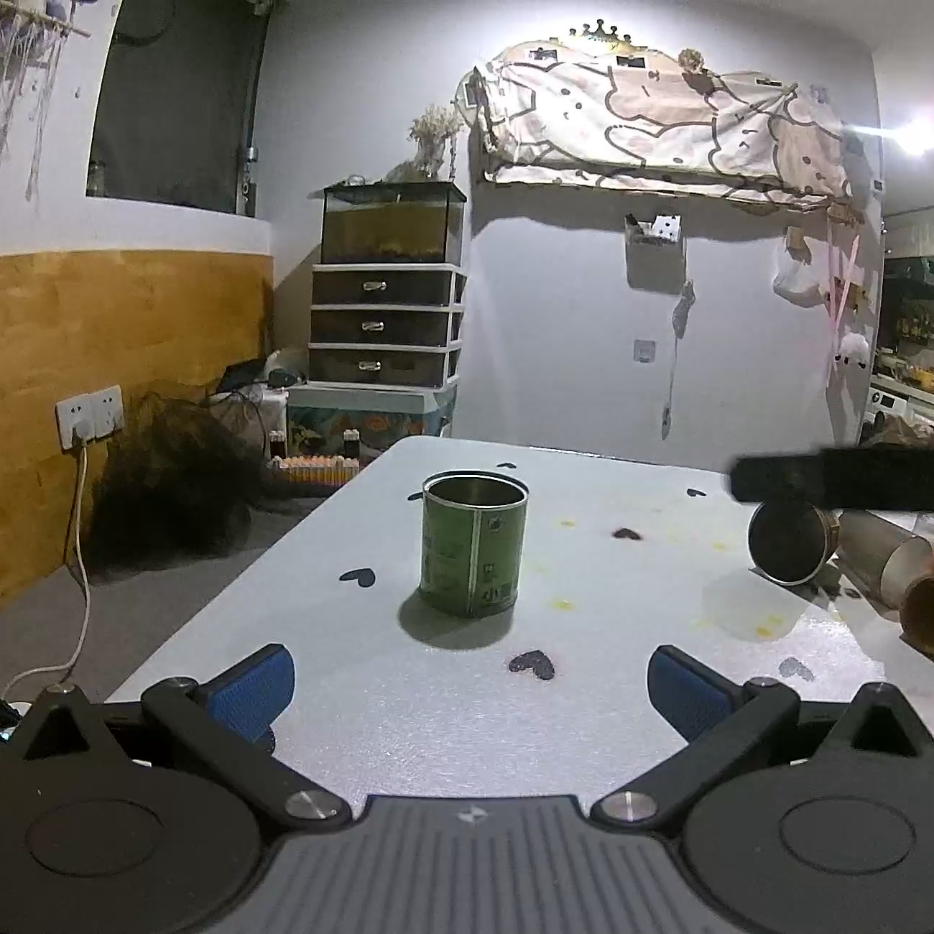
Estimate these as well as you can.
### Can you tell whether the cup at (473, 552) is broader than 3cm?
yes

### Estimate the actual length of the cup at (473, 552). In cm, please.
10.5cm

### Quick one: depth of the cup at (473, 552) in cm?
34.6cm

